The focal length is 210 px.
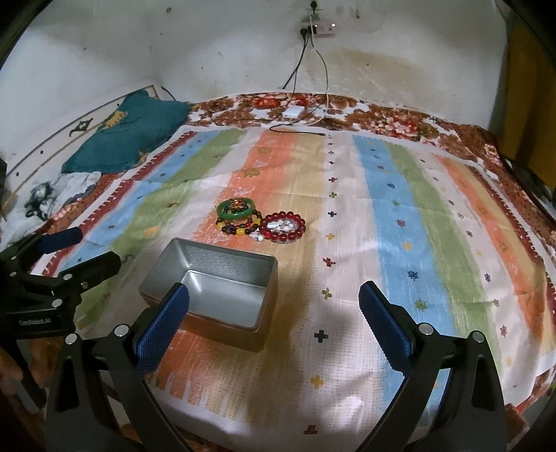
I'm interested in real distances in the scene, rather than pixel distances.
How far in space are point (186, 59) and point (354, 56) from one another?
0.92 m

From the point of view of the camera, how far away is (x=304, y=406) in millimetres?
157

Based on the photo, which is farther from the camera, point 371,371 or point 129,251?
point 129,251

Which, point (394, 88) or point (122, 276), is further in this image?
point (394, 88)

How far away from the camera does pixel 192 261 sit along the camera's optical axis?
0.28m

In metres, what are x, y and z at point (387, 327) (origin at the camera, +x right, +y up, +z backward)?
(0.047, -0.042, -0.075)

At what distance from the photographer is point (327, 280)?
0.28 m

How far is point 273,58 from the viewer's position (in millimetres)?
829

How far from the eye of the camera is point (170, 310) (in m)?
0.08

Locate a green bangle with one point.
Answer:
[235,209]

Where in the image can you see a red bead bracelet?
(283, 226)

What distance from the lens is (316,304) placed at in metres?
0.25

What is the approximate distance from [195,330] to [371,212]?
35.5 cm

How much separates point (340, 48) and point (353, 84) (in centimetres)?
20.4

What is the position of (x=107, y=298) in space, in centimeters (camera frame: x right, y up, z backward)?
(-26.8, -11.1, -24.5)

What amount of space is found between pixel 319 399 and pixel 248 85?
124.4cm

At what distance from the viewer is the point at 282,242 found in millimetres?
341

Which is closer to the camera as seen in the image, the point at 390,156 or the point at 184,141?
the point at 390,156

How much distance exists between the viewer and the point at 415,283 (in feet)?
0.87
